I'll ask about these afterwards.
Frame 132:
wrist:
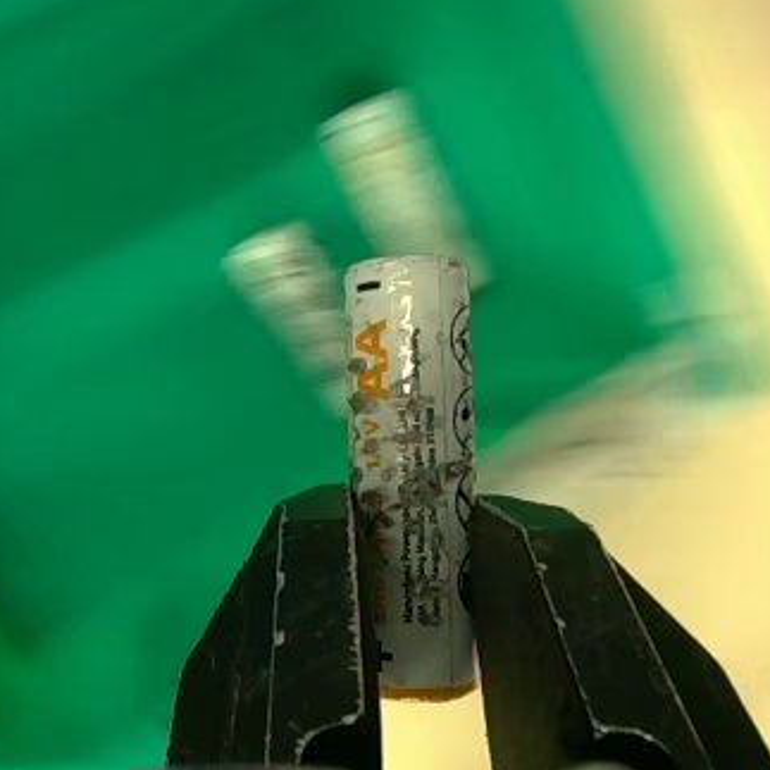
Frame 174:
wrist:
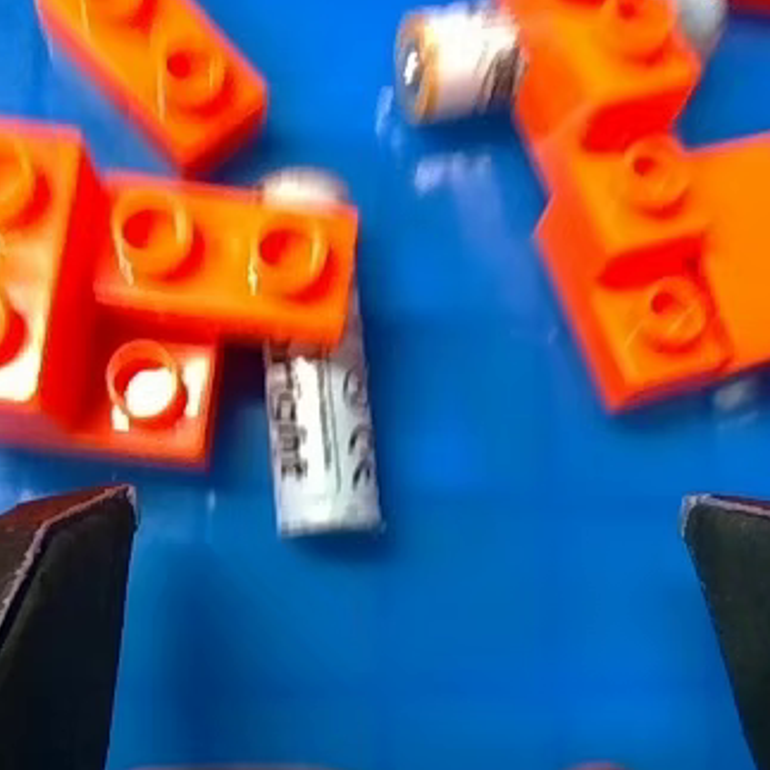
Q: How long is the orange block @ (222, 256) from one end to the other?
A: Roughly 1.1 in.
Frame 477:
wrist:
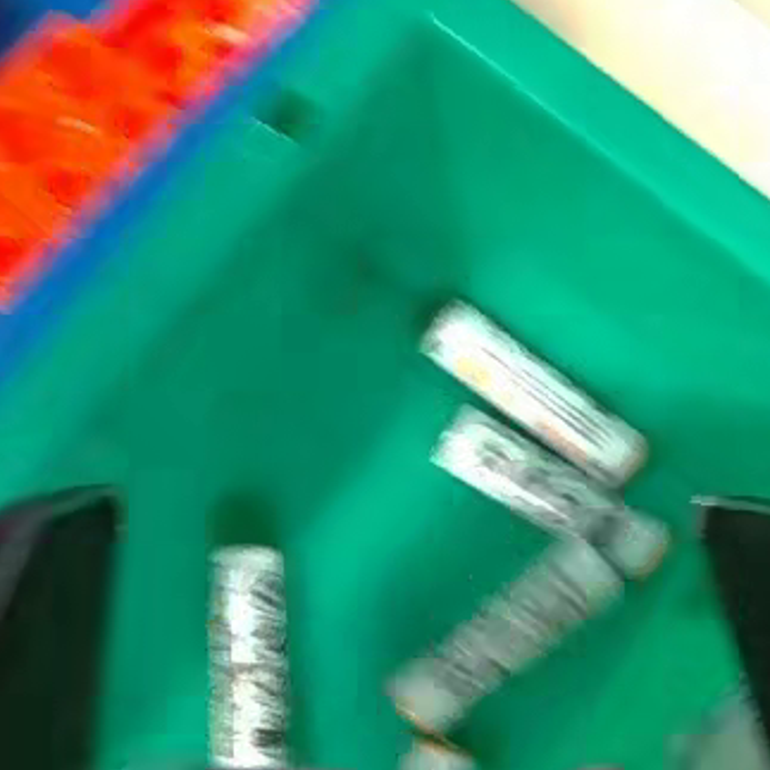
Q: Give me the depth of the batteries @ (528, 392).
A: That's 7.9 in.
